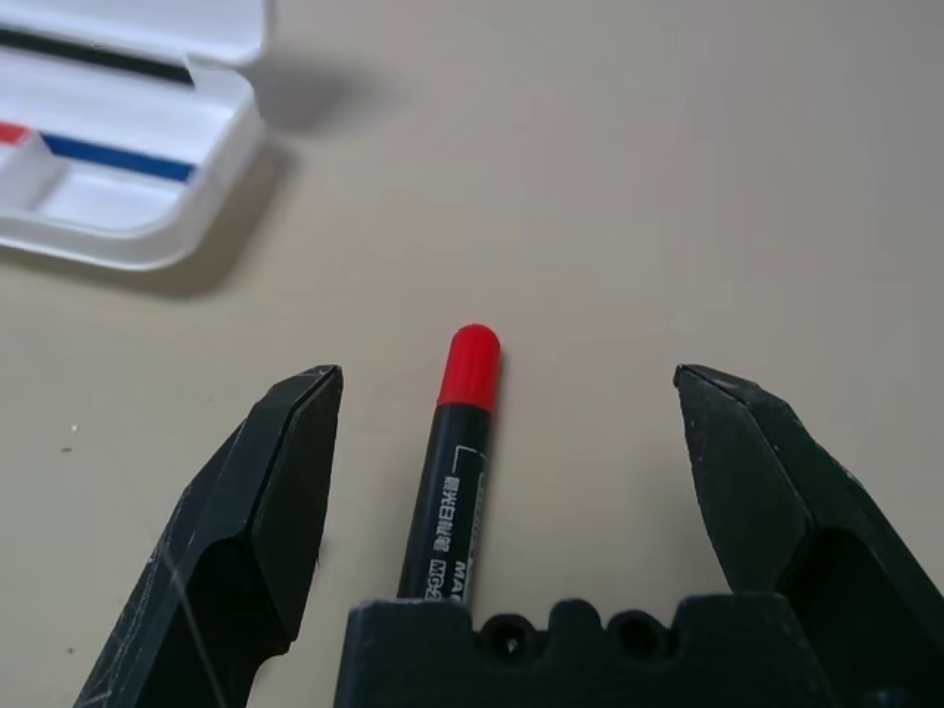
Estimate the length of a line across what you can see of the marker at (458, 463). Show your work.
Real size: about 1.7 cm
Endpoints: (426, 459), (485, 468)
Size in pixels = sqrt((485 - 426)^2 + (468 - 459)^2) = 60 px
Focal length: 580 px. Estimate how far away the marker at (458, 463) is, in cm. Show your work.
Distance = focal length * real size / size in pixels = 580 * 1.7 / 60 = 16.4 cm
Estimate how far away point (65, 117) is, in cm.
22.9
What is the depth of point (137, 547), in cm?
15.5
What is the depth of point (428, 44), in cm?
29.3
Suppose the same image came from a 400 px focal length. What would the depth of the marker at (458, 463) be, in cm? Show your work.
Distance = focal length * real size / size in pixels = 400 * 1.7 / 60 = 11.3 cm
